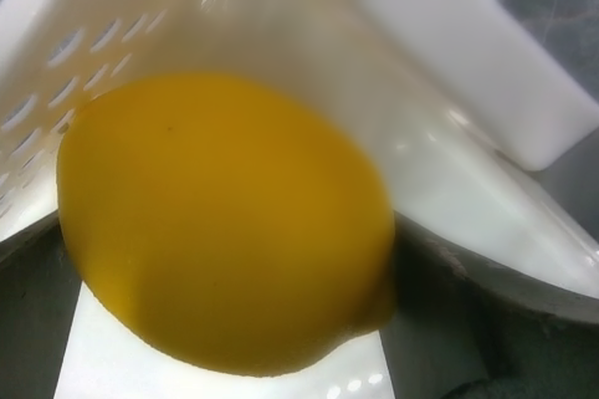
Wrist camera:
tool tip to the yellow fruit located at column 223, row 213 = 51mm
